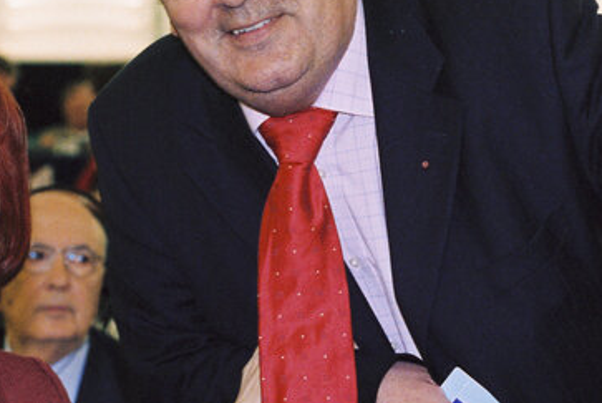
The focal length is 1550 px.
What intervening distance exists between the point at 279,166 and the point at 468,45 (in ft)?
1.20

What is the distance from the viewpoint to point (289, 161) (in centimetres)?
249

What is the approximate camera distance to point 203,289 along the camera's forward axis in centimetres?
257

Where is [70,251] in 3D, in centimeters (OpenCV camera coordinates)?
(-65, 14, 437)

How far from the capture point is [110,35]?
753 centimetres

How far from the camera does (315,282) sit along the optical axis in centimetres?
239

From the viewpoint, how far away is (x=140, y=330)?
8.60 ft

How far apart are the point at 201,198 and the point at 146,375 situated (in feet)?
1.03

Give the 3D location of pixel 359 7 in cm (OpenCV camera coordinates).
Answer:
(10, -33, 262)

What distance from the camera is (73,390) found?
13.5 feet

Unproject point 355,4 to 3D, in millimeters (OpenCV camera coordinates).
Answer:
(90, -324, 2551)

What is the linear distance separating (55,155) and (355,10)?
301 centimetres

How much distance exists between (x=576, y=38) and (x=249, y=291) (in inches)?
26.2

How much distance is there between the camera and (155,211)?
260cm

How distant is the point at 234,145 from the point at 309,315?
1.16 ft

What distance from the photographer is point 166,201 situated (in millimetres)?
2591

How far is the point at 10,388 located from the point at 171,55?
70cm

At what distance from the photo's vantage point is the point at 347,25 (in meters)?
2.49
